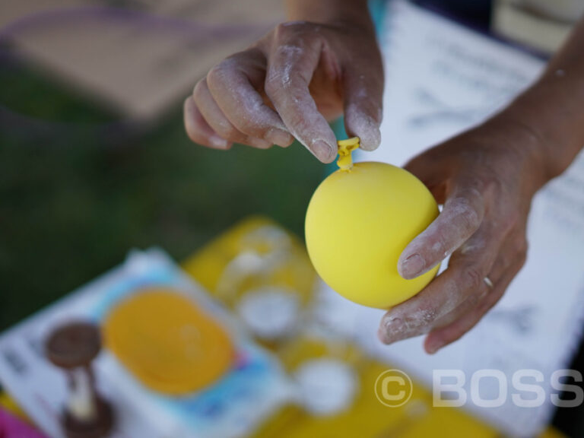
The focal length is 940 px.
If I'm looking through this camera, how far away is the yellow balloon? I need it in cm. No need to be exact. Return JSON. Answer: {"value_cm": 46}
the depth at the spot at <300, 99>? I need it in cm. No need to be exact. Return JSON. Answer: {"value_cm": 45}
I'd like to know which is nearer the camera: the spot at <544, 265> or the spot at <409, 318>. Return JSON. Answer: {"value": "spot at <409, 318>"}
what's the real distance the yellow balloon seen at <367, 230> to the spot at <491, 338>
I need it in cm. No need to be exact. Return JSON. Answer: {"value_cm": 24}
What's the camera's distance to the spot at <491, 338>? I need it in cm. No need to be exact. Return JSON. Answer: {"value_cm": 67}
